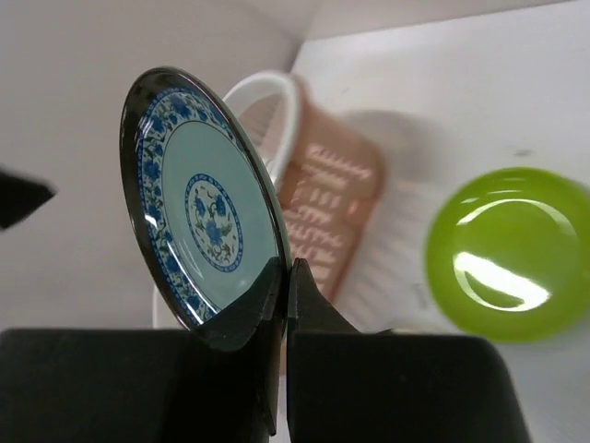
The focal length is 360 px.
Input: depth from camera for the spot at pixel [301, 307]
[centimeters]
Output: 9 cm from the camera.
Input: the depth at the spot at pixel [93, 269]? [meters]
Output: Looks like 0.76 m.
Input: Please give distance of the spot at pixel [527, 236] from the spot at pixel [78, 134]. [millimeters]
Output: Approximately 732 mm.
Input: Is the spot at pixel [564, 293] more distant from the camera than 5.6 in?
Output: yes
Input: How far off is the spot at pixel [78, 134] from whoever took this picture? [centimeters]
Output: Somewhere near 67 cm.
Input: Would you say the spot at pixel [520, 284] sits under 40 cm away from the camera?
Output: yes
